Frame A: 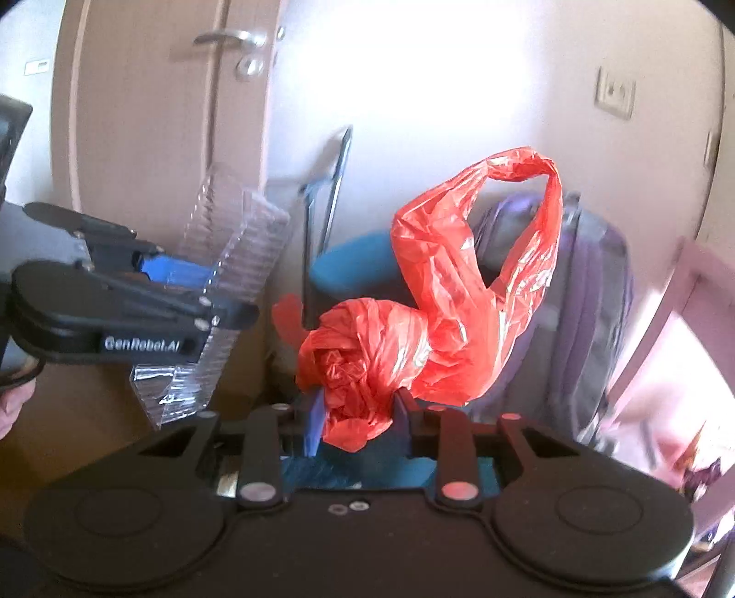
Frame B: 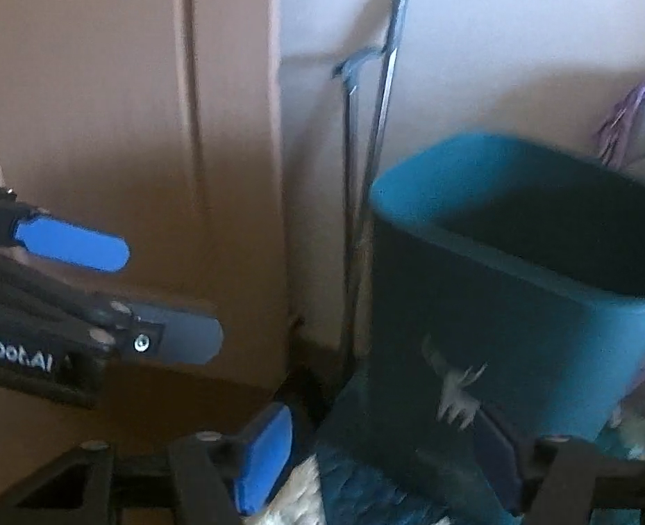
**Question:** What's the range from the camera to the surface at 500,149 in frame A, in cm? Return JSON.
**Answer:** {"value_cm": 56.5}

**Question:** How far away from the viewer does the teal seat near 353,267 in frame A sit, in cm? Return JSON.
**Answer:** {"value_cm": 46.3}

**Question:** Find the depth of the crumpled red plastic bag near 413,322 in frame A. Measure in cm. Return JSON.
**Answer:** {"value_cm": 14.3}

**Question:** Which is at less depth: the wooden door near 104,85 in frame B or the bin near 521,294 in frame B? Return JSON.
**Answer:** {"value": "bin"}

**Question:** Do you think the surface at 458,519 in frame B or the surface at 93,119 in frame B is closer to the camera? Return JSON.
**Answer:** {"value": "surface at 458,519 in frame B"}

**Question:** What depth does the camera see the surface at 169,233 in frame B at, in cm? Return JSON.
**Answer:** {"value_cm": 92.2}

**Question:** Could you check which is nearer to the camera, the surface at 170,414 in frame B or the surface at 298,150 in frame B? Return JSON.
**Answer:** {"value": "surface at 298,150 in frame B"}

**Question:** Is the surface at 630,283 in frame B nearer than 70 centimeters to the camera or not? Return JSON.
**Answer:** {"value": true}

